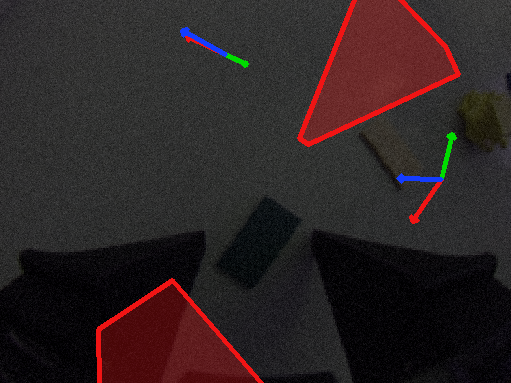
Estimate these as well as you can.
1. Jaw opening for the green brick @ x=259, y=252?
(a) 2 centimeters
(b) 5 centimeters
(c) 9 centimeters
a
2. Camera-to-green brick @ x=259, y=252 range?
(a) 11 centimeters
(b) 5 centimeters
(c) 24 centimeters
a
